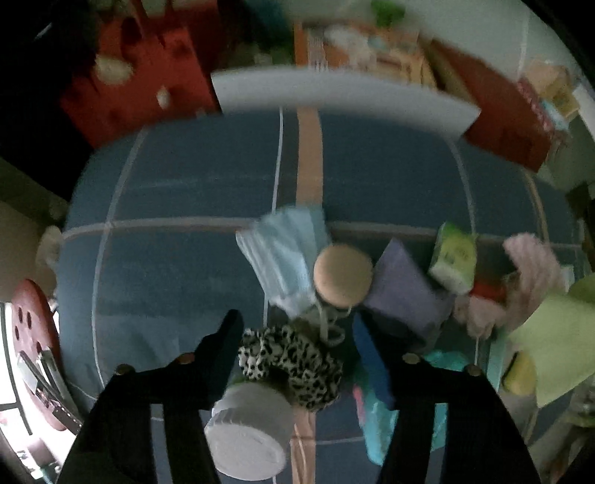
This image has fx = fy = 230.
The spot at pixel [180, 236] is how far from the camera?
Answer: Roughly 20.2 centimeters.
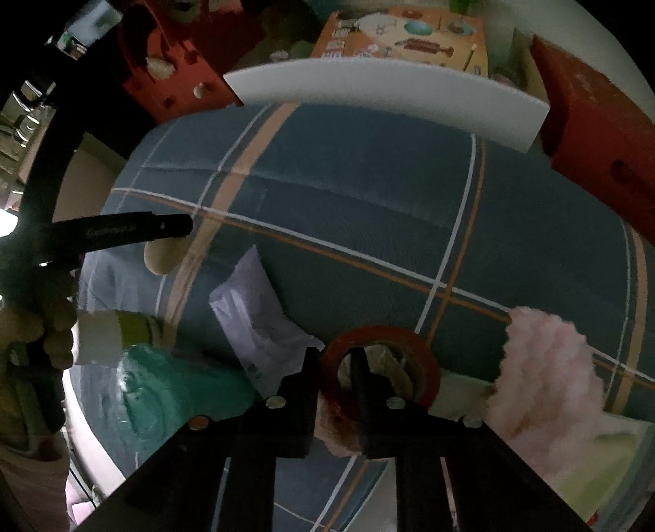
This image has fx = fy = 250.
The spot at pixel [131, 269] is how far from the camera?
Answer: Roughly 23.7 centimeters.
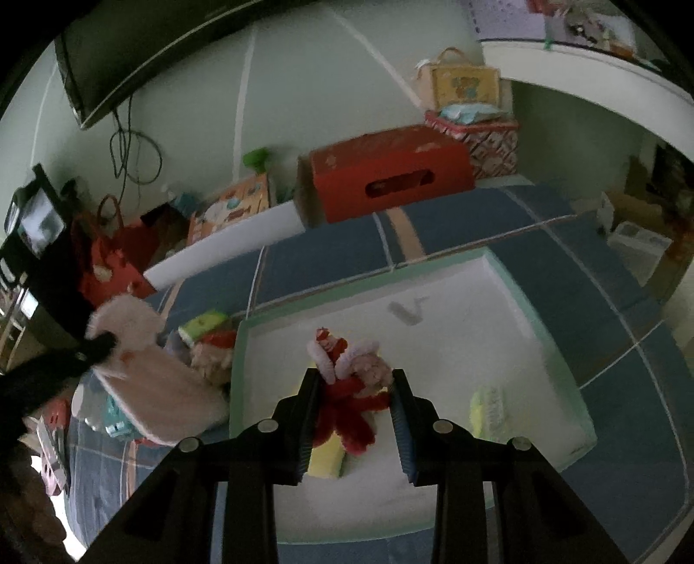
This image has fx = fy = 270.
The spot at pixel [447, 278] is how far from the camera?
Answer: Roughly 27.8 centimeters.
